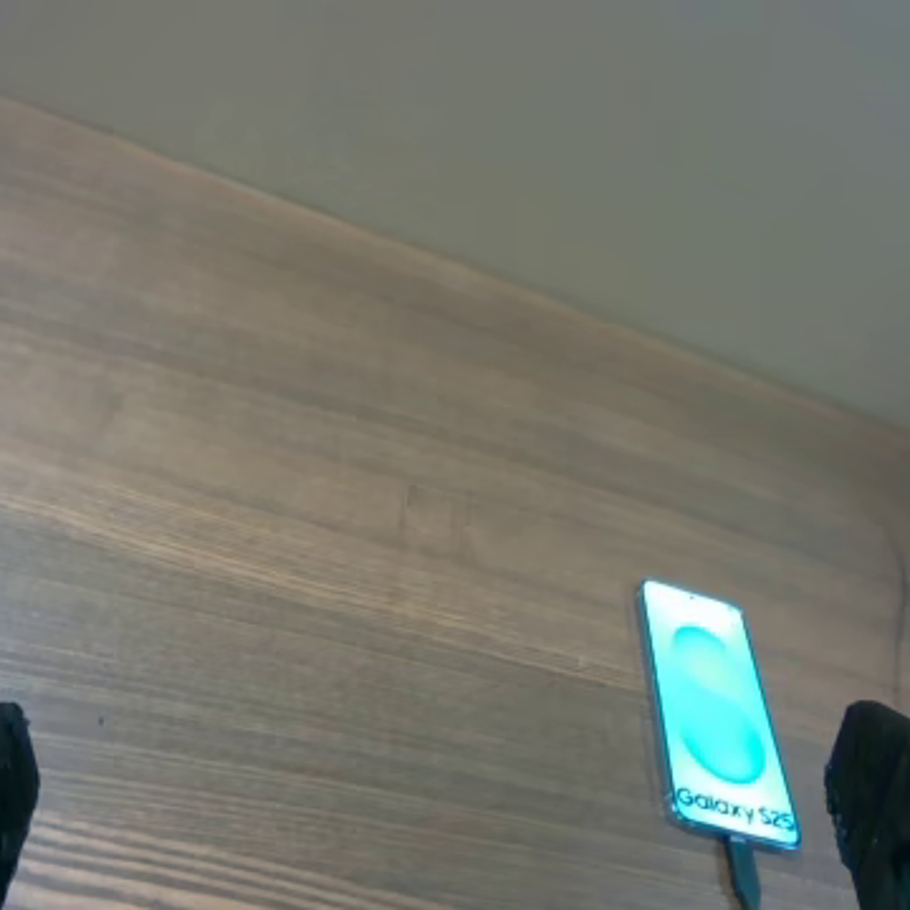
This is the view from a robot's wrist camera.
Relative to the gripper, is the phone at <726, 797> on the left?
Nope
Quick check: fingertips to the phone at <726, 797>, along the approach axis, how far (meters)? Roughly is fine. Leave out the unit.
0.21
